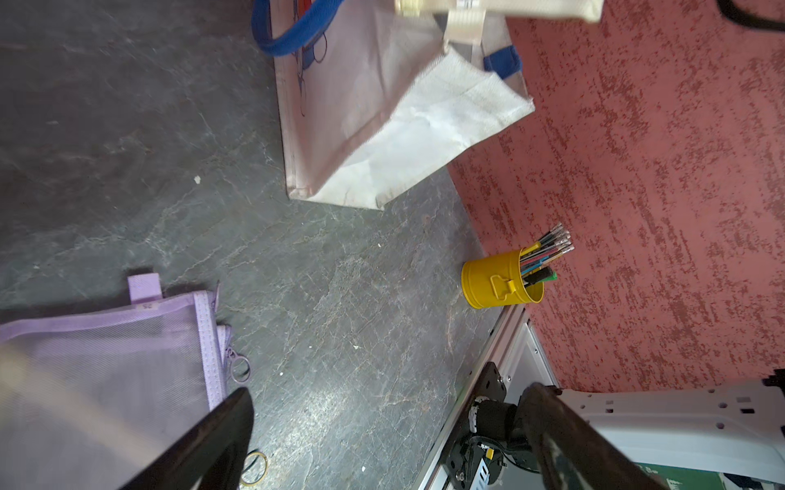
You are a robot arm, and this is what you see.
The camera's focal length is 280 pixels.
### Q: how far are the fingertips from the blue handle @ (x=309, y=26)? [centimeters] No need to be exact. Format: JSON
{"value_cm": 25}

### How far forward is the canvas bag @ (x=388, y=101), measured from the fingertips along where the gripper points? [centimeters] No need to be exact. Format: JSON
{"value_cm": 18}

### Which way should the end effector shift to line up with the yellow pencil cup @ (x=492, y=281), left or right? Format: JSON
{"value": "right"}

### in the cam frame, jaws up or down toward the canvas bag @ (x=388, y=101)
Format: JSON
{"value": "up"}

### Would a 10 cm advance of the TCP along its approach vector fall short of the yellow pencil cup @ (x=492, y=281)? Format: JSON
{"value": true}

